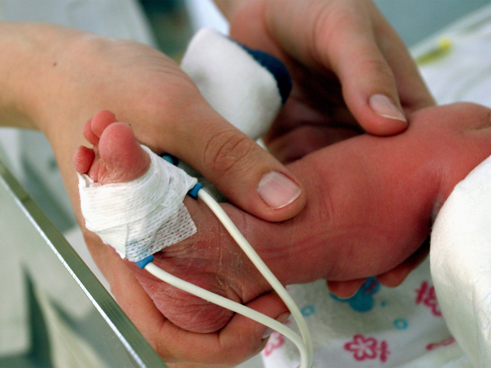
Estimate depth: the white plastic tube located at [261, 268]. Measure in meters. 0.207 meters
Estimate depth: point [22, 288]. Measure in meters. 0.291 meters
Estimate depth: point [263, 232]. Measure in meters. 0.233 meters
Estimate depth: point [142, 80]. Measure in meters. 0.245 meters
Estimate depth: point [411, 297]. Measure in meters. 0.289 meters
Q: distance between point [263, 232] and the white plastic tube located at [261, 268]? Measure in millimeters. 27 millimeters
